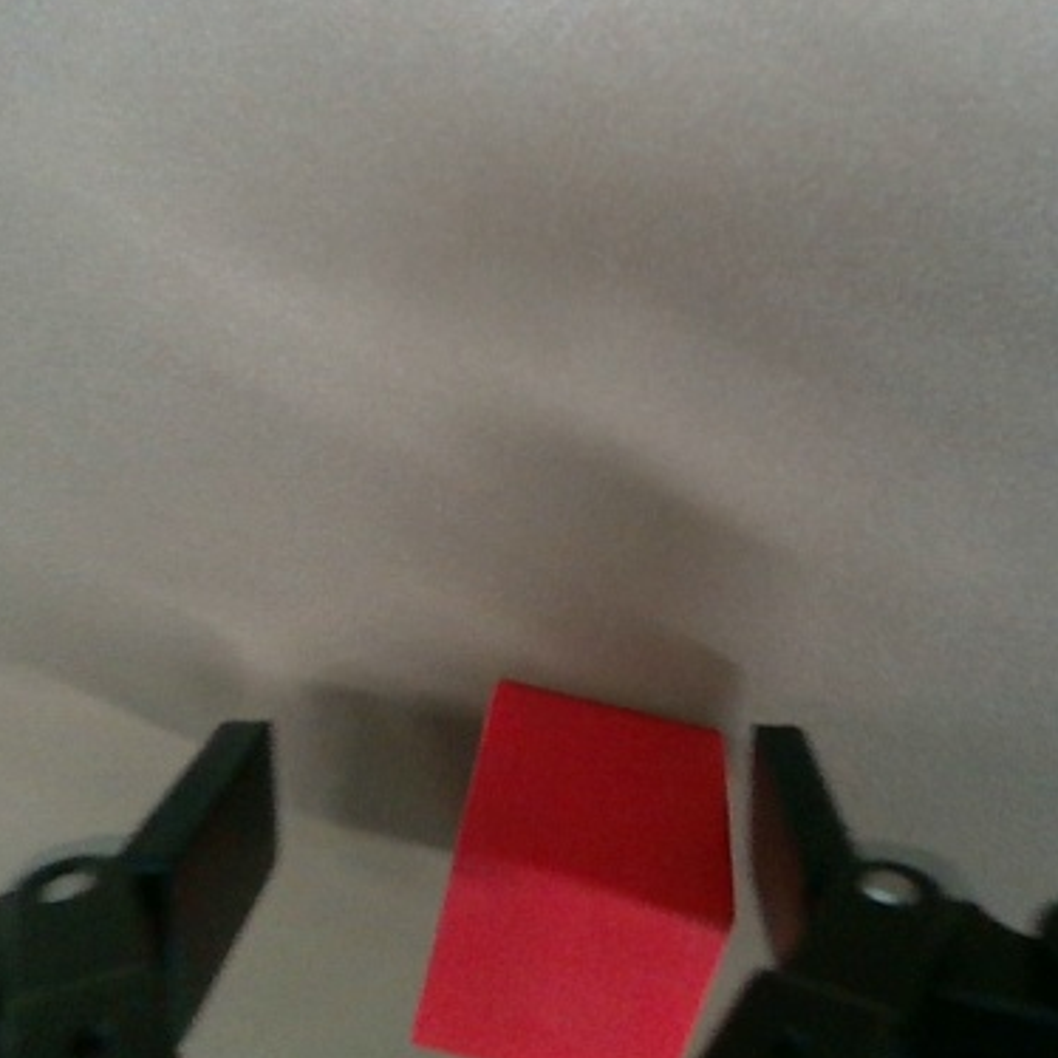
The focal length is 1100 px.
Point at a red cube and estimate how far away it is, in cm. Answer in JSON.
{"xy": [586, 915], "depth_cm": 12.2}
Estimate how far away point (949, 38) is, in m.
0.117
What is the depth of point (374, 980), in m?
0.174
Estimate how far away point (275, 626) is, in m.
0.152
